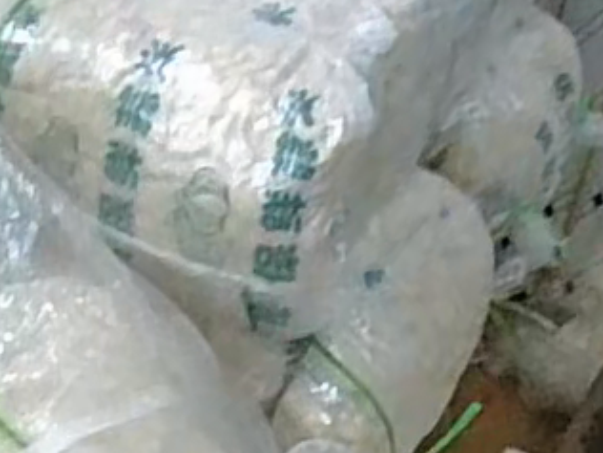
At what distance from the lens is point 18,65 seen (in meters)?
0.715

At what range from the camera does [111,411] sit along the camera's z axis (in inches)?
21.49

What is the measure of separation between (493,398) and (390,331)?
3.357 ft

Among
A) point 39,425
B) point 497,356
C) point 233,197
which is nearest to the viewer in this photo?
point 39,425

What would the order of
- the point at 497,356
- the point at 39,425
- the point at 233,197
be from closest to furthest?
the point at 39,425 < the point at 233,197 < the point at 497,356

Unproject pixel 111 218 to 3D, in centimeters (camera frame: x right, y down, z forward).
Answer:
(-12.7, -0.5, 71.1)

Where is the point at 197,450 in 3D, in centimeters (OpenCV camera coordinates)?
(-5.5, 11.8, 57.3)

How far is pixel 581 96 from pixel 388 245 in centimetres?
38.9

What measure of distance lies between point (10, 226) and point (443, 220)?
42.0 centimetres

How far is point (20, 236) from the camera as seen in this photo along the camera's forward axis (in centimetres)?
54.1

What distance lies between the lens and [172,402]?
0.573m

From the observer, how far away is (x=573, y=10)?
166.2 centimetres

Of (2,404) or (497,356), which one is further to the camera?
(497,356)

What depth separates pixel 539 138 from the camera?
1.010m

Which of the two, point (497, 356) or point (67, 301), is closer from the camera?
point (67, 301)

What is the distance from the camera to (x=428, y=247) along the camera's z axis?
839mm

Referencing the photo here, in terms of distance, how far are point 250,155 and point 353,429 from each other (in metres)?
0.216

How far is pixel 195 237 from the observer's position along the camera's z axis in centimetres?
69.3

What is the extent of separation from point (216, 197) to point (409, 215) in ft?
0.780

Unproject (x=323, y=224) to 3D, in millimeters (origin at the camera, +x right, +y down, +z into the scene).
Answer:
(14, -1, 682)

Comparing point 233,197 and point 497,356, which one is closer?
point 233,197

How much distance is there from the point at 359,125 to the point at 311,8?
0.324 feet

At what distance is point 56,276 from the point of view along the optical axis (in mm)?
552
